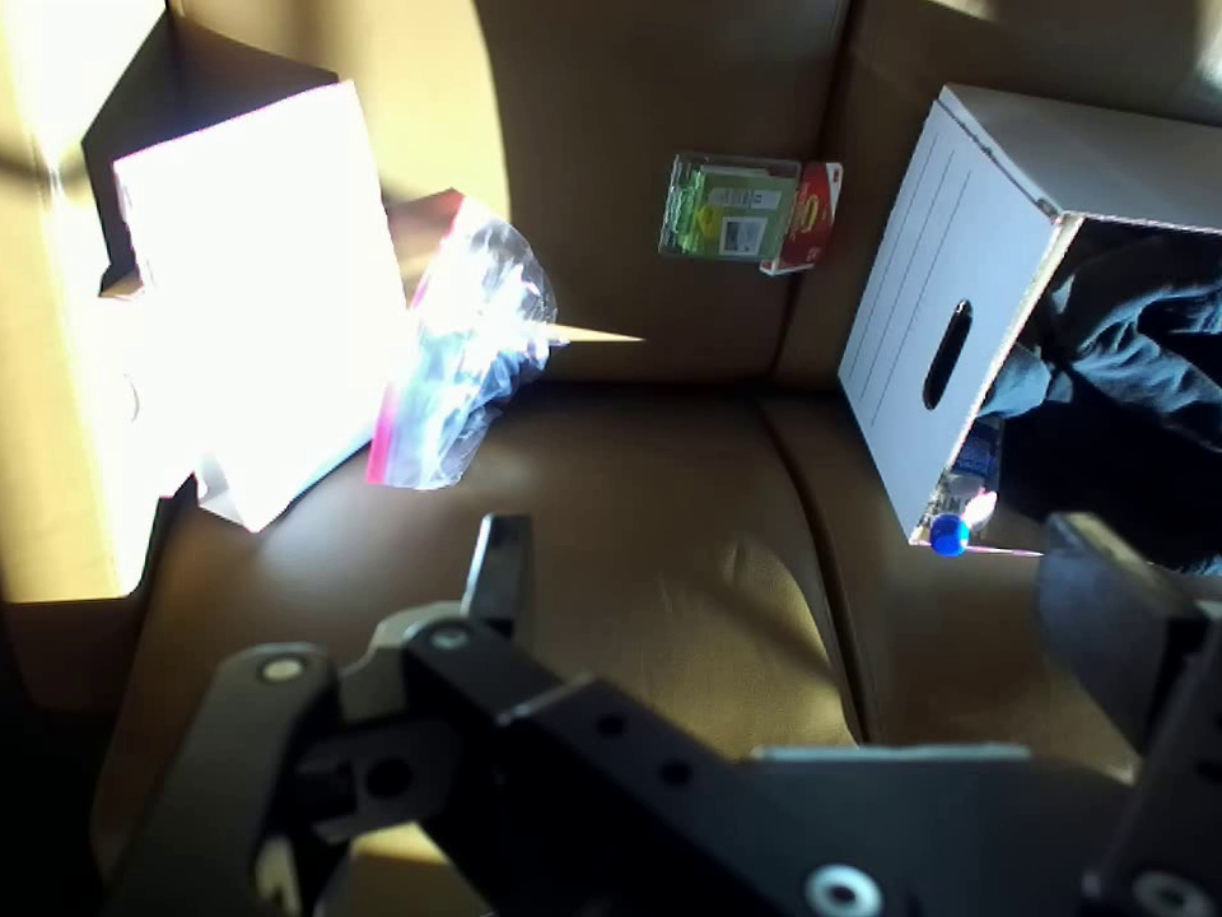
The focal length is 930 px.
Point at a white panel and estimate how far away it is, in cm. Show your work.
Pixel: (269, 292)
Opposite edges: (239, 112), (299, 495)
Apparent size = sqrt((299 - 239)^2 + (495 - 112)^2) = 388 px
Real size ≈ 31.1 cm
Depth = focal length * real size / apparent size = 930 * 31.1 / 388 = 74.5 cm
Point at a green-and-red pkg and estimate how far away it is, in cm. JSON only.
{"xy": [732, 212], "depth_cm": 90.3}
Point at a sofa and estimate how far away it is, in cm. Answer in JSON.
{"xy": [649, 573], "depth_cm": 82.0}
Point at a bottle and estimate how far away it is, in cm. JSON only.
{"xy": [966, 485], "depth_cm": 87.7}
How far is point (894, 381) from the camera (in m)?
0.943
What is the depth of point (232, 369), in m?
0.716
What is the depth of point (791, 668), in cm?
78.3
